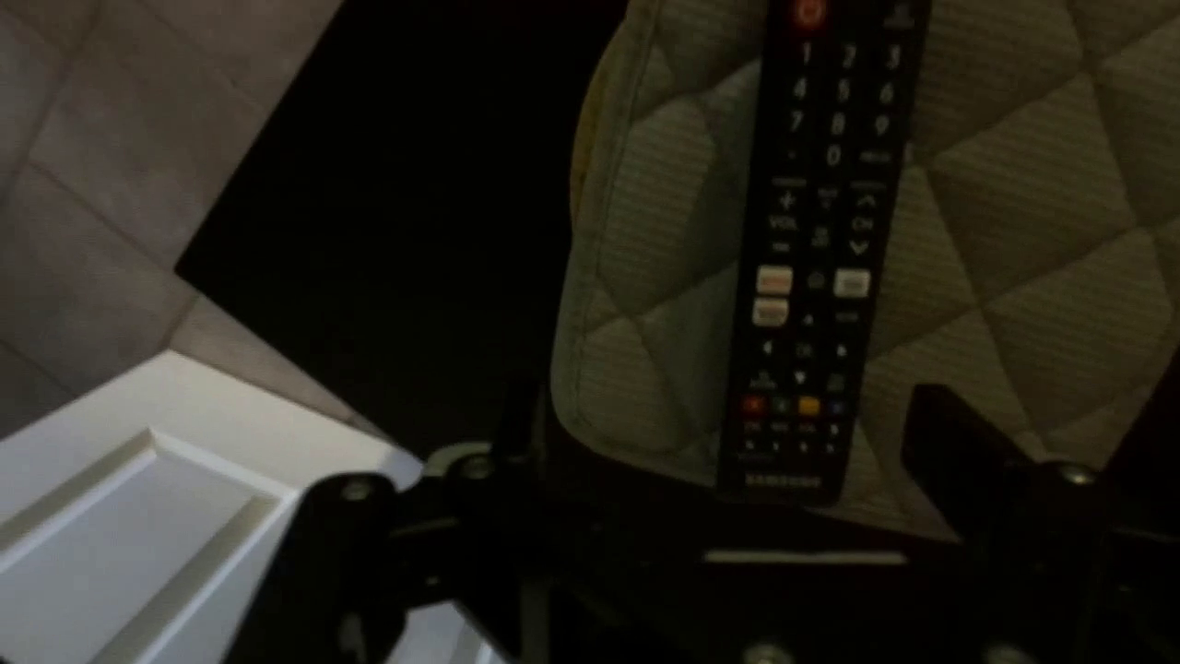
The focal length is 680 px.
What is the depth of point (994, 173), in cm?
21.2
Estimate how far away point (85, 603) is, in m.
0.698
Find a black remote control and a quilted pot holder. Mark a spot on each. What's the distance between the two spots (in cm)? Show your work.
Black remote control: pixel (821, 249), depth ≈ 20.1 cm
Quilted pot holder: pixel (1014, 183), depth ≈ 21.2 cm
Difference in the image plane ≈ 6.8 cm
Depth difference = 21.2 − 20.1 = 1.1 cm
Total distance = √(difference in the image plane² + depth difference²) = √(6.8² + 1.1²) = 6.9 cm
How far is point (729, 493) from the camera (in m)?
0.234
